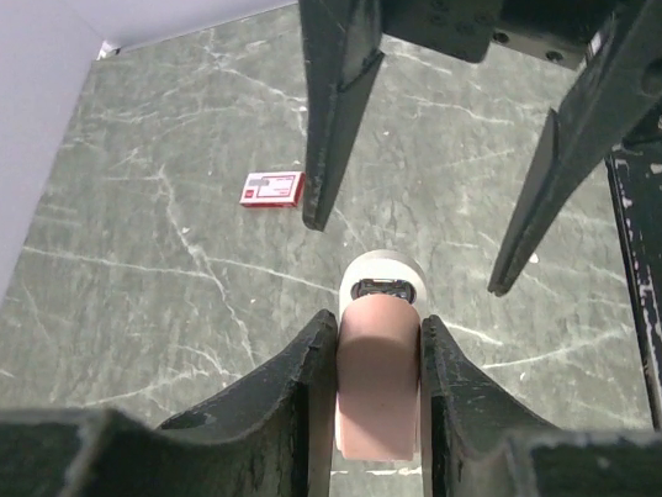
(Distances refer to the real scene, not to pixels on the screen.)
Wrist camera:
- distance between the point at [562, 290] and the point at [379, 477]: 212 millimeters
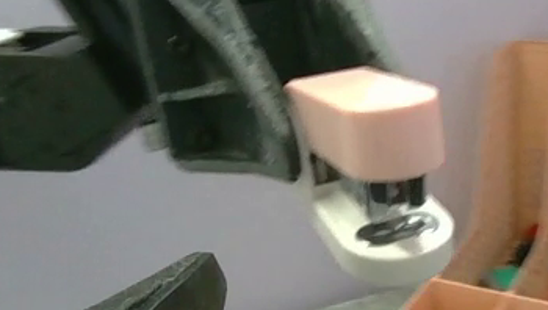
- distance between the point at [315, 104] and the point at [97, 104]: 182 millimeters
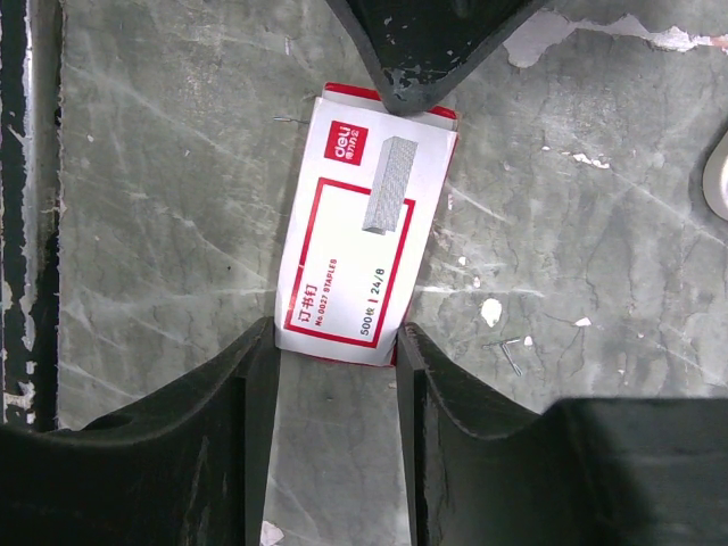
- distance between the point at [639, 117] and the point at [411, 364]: 100 millimeters
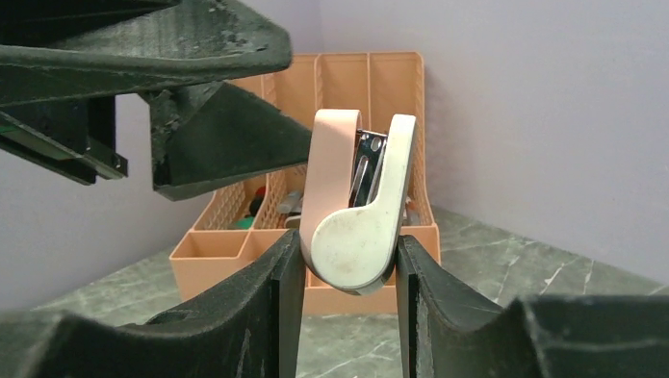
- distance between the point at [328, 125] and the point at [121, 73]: 65 millimeters
